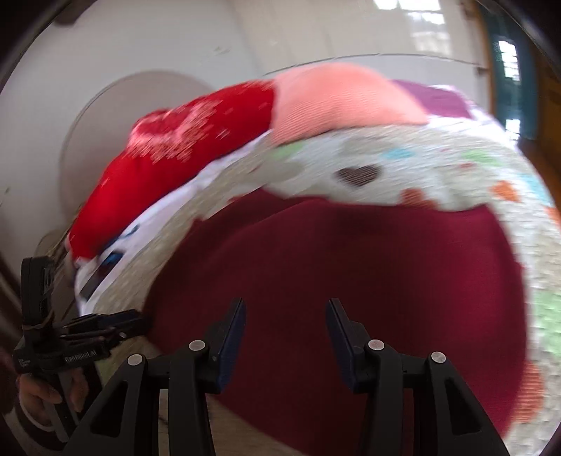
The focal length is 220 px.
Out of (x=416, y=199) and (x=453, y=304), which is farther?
(x=416, y=199)

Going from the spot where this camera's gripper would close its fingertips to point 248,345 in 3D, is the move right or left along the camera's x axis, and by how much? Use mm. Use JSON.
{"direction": "left", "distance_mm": 30}

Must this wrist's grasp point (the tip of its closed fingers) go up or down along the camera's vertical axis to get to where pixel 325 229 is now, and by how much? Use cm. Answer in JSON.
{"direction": "up", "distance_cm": 5.7}

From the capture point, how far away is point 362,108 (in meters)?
0.408

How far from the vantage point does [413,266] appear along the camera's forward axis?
0.562ft

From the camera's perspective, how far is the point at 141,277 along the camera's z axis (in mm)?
311

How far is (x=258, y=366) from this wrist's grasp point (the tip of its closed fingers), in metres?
0.070

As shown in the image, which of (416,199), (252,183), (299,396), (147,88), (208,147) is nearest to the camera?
(299,396)

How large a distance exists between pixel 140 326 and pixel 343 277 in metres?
0.220

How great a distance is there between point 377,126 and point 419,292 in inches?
18.07

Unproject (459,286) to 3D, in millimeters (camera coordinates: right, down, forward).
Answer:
(158, 33, 143)

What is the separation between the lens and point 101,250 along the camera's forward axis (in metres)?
0.461

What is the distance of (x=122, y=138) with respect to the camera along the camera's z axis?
101.1cm

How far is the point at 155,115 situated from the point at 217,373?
2.745 ft

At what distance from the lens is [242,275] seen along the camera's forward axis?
22.3 centimetres

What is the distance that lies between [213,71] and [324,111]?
5.702 ft

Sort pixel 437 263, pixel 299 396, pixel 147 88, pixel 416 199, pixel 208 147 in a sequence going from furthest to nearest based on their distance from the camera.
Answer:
pixel 147 88 > pixel 208 147 > pixel 416 199 > pixel 437 263 > pixel 299 396

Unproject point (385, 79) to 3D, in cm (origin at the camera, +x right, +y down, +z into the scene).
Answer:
(28.7, -47.0, 40.8)

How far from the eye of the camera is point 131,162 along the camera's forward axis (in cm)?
44.0

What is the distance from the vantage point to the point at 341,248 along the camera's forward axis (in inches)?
8.20

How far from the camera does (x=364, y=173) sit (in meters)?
0.322

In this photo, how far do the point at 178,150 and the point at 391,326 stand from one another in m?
0.593

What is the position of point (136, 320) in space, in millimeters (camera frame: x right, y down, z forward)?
(-161, 79, 190)

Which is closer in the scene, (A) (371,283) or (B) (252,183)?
(A) (371,283)

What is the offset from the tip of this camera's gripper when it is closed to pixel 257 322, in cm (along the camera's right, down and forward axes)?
(-2.3, 3.0, 5.6)

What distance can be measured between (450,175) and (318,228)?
24.6 centimetres

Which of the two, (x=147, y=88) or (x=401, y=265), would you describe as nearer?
(x=401, y=265)
